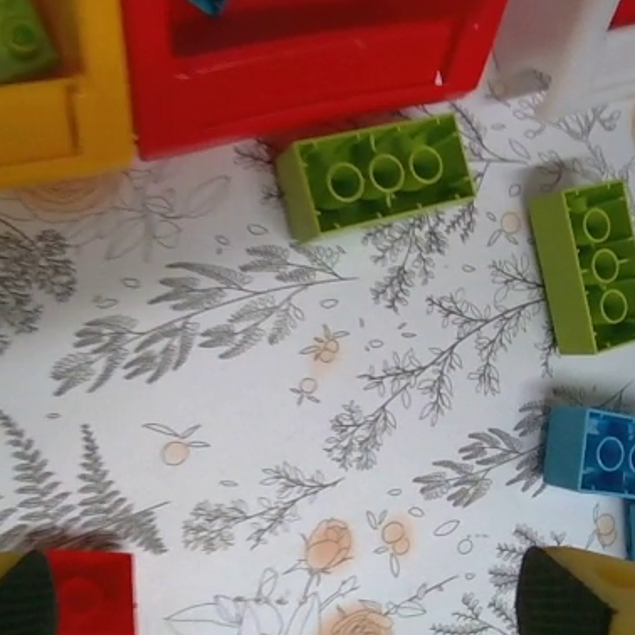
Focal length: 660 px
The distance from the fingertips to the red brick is 111 millimeters.
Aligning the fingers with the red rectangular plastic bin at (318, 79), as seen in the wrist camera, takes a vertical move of 57 millimeters up.
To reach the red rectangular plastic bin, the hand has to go right.
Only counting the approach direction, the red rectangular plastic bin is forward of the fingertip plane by 142 millimeters.
